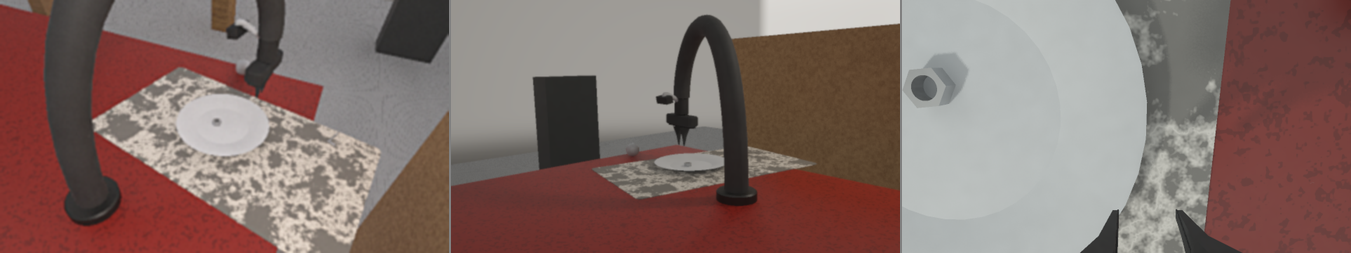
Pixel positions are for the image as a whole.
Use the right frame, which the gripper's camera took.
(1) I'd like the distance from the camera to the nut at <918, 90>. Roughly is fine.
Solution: 170 mm
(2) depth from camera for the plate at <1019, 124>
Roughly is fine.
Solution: 178 mm
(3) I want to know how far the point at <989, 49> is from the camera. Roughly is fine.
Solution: 171 mm
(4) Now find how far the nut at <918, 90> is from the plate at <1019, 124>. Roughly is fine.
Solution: 53 mm
